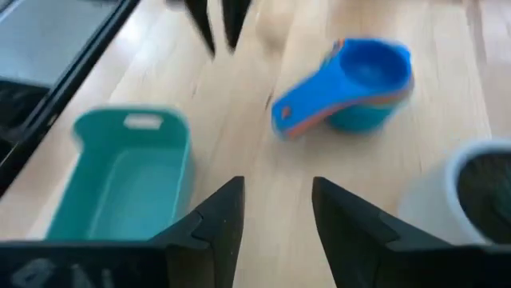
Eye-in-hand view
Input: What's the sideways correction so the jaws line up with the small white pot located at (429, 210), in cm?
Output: right 12.9 cm
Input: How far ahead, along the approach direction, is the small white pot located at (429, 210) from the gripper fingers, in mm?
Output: approximately 74 mm
